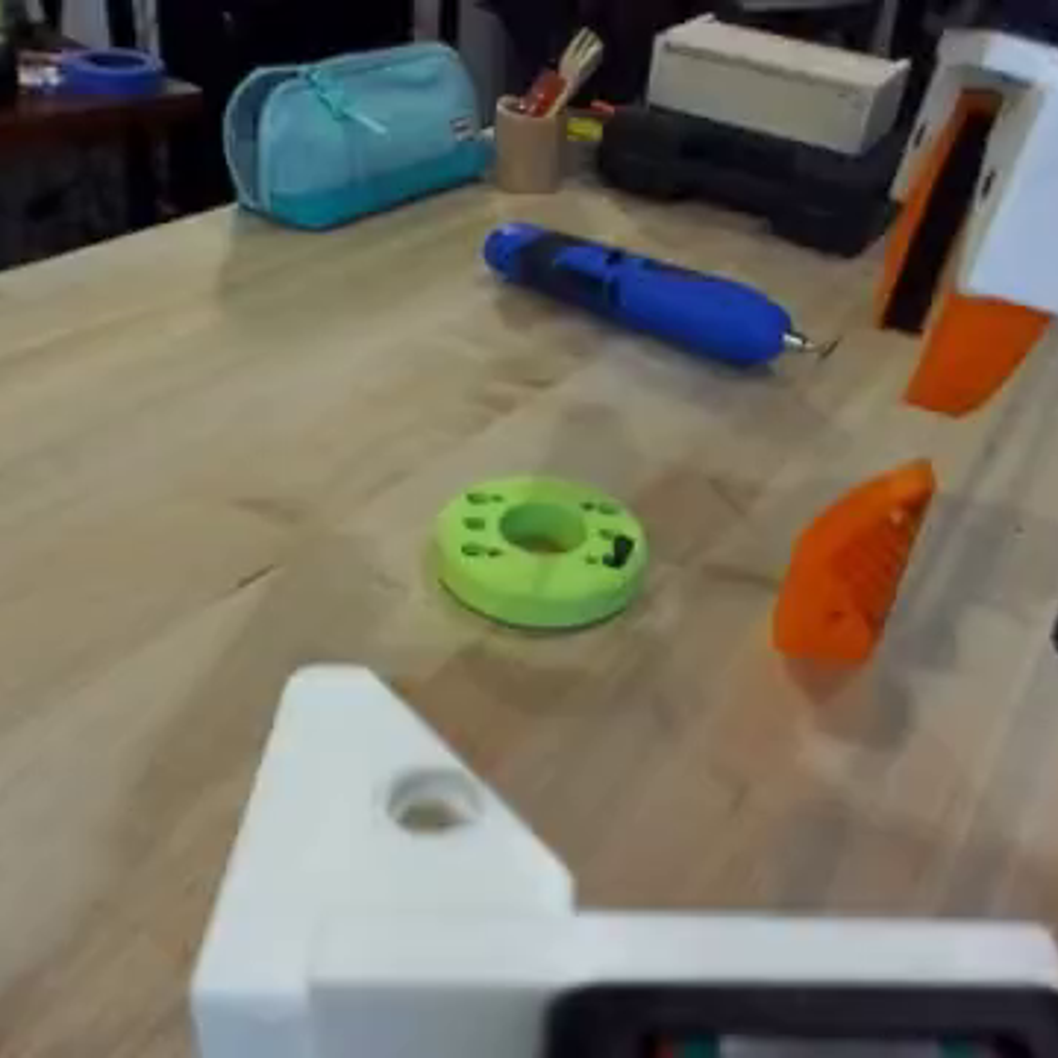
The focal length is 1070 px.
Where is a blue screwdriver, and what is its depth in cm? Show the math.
Position in the image: (639, 289)
Endpoints: (482, 251), (812, 347)
Span in pixels = sqrt((812 - 482)^2 + (347 - 251)^2) = 344 px
Physical span: about 22.1 cm
Depth = focal length * physical span / span in pixels = 1070 * 22.1 / 344 = 68.7 cm
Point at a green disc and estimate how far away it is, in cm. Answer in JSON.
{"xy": [542, 551], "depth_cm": 46.9}
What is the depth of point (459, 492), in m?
0.507
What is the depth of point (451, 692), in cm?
39.9
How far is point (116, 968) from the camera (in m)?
0.297
